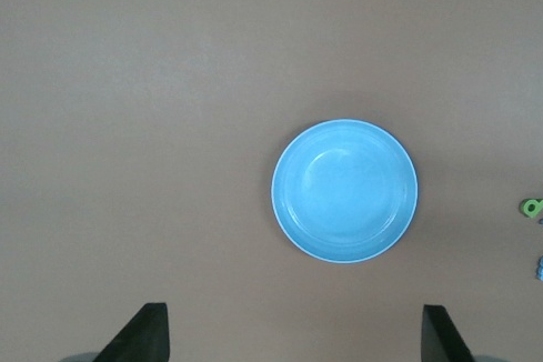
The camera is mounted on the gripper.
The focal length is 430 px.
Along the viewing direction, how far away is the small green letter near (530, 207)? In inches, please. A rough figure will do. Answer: Approx. 24 in.
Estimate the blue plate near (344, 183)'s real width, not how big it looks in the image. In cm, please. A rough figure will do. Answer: Approx. 20 cm.
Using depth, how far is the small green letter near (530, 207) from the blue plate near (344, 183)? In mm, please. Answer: Approx. 272 mm.
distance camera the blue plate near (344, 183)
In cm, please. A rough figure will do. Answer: Approx. 61 cm.
